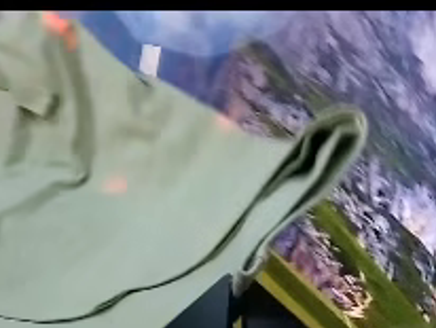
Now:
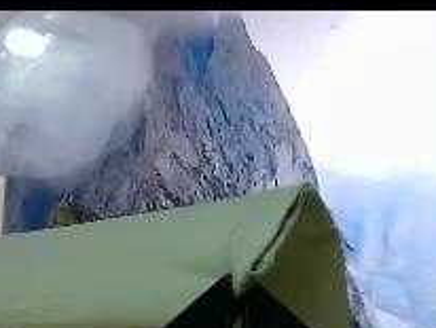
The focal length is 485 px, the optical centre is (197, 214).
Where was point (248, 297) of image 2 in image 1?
on the gripper
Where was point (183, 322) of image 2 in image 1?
on the gripper
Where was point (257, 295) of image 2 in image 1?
on the gripper
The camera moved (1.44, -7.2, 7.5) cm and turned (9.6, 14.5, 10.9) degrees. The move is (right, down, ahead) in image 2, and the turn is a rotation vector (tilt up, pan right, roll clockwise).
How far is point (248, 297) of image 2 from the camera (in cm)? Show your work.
Match in image 1: it moves with the camera, so can't triangulate
Estimated depth ≈ 14.4 cm
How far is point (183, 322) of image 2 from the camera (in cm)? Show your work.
Match in image 1: it moves with the camera, so can't triangulate
Estimated depth ≈ 12.5 cm
